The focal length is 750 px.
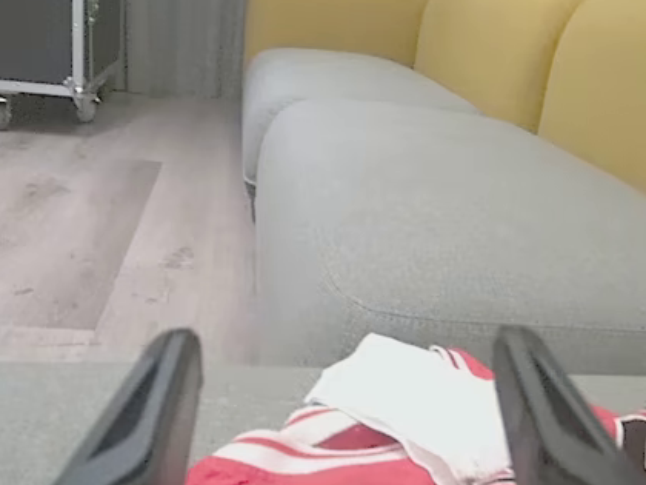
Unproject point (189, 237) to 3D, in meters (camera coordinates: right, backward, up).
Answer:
(-0.296, -1.699, 0.007)

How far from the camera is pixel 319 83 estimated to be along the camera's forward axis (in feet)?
5.91

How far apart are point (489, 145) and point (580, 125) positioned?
0.33 metres

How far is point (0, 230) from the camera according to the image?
1623 mm

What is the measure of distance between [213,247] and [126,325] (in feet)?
1.38

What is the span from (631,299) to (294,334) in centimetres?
30.8

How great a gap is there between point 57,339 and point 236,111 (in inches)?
85.15

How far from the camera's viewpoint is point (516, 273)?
2.234ft

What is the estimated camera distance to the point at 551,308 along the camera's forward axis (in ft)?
2.13

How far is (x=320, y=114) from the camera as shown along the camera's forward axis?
1394 millimetres

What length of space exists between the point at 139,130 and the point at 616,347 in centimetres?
228.6

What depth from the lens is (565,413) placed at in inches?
3.41

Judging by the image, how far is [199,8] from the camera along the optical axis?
11.349 feet

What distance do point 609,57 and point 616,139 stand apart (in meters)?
0.17

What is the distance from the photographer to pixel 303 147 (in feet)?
3.90

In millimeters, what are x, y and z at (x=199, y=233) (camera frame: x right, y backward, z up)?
(-283, -1746, 18)

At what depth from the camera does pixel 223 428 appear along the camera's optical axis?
35.2cm

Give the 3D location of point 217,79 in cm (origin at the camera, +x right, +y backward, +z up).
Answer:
(-48.4, -355.8, 74.8)

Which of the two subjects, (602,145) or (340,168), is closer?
(340,168)
